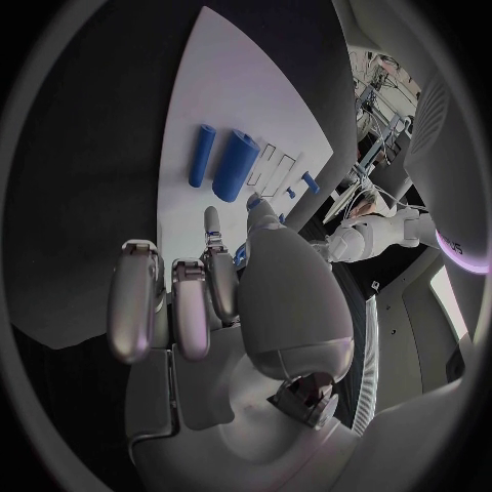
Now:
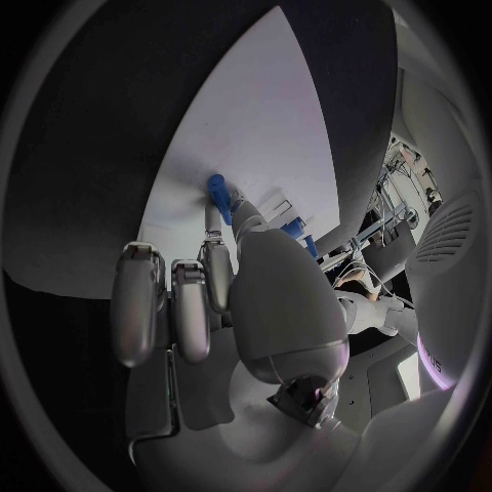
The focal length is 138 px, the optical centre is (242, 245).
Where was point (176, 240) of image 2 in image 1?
[189, 223]
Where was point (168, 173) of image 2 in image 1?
[168, 167]
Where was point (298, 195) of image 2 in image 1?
[281, 138]
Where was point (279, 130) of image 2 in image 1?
[242, 93]
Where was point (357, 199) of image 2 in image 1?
[342, 123]
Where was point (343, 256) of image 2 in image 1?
[352, 189]
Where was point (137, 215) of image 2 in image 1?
[152, 216]
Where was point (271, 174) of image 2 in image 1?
[249, 131]
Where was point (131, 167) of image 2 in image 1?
[138, 177]
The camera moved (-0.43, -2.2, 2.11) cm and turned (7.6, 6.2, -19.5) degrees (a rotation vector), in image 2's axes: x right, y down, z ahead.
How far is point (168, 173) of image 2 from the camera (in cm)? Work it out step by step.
In image 1: (168, 167)
Lens distortion: too large to triangulate
Depth ≈ 8.9 cm
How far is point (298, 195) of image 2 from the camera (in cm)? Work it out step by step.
In image 1: (281, 138)
Lens distortion: too large to triangulate
Depth ≈ 16.2 cm
